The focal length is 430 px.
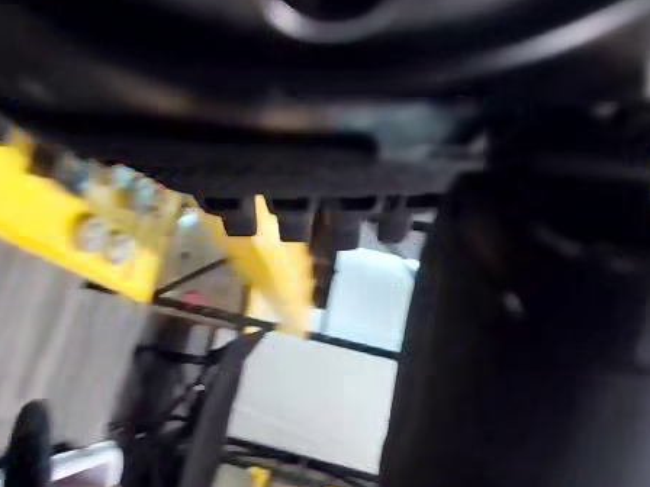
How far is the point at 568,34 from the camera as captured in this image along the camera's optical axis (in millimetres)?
45

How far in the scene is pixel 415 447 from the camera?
0.198ft

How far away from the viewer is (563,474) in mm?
49

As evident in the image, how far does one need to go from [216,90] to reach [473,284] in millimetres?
39

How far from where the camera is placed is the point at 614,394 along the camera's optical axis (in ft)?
0.155

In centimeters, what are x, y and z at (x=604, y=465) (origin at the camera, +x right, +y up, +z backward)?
(3.2, -2.6, -4.8)

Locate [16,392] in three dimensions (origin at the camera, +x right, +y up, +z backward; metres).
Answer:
(-0.938, -0.452, -1.259)

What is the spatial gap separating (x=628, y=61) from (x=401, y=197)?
0.050m

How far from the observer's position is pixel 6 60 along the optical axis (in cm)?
4.9

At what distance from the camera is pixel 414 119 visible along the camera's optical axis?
54 mm

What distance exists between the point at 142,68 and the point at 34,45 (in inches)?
0.44

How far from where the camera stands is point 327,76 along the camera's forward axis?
50 mm

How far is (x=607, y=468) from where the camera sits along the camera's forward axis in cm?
4.8

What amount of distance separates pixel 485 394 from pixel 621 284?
20 mm

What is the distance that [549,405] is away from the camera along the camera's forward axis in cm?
5.0

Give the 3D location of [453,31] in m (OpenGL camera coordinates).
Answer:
(0.013, 0.021, -0.045)

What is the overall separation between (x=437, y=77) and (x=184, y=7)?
0.089 ft
